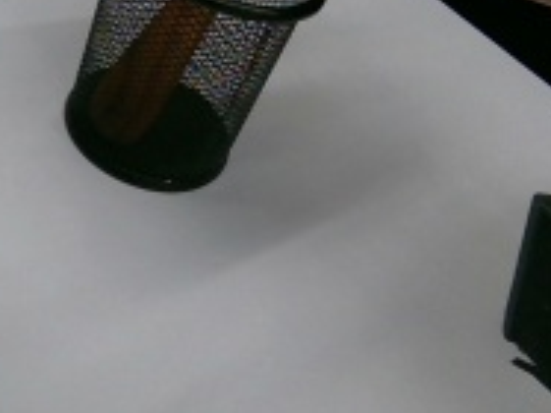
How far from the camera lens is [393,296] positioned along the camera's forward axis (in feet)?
1.015

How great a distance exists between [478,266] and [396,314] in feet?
0.243

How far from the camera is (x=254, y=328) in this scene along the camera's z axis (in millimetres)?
259

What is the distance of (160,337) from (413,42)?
0.361 metres

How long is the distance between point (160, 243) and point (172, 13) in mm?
94

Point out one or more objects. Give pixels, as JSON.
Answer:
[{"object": "mesh cup", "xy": [192, 39]}]

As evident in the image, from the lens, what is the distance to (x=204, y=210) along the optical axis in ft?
0.958

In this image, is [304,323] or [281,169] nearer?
[304,323]

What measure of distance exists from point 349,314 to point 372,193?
0.297 ft

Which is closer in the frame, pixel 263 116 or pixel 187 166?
pixel 187 166

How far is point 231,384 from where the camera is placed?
23.6 cm

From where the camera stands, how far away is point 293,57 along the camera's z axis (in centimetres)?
42.2

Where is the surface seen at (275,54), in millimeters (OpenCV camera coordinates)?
(-1, -60, 258)

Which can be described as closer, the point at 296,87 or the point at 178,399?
the point at 178,399

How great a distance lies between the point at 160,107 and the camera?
10.11 inches

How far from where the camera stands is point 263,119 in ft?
1.188

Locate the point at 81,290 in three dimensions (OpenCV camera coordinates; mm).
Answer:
(-73, 32, 232)

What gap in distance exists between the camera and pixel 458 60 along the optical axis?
0.527 metres
